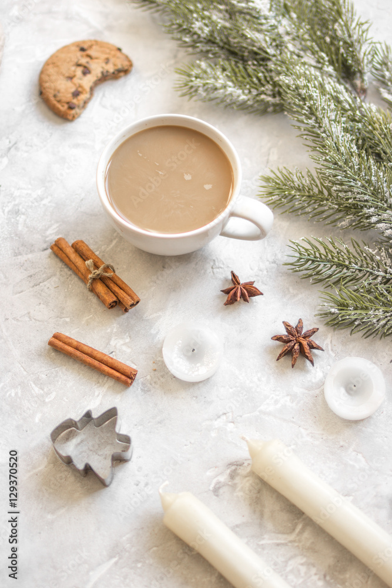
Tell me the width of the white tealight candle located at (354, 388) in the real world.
Approx. 4.1 centimeters.
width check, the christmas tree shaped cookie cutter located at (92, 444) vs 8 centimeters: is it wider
No.
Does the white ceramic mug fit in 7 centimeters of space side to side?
No.
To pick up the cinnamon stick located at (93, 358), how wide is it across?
Approx. 1.2 centimeters.
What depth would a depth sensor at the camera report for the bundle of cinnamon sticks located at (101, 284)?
Approx. 41.6 centimeters.
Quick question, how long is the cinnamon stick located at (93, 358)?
Approx. 6.1 centimeters.
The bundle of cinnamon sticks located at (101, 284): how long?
Approx. 7.0 centimeters.
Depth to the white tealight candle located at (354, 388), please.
Approx. 40.2 centimeters.
